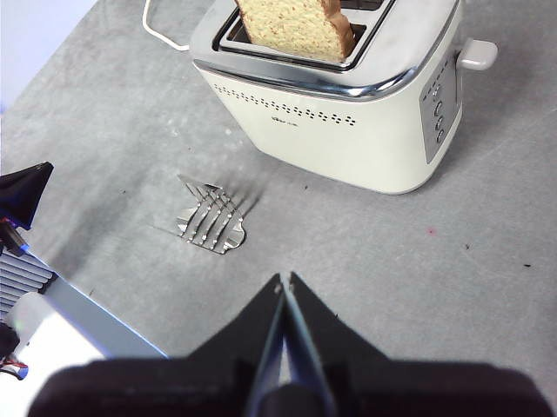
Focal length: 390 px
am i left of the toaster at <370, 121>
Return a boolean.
true
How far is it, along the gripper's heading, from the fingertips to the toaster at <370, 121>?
approximately 22.5 centimeters
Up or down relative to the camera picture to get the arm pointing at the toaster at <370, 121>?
up
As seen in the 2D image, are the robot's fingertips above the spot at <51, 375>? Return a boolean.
true
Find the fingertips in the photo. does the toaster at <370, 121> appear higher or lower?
higher
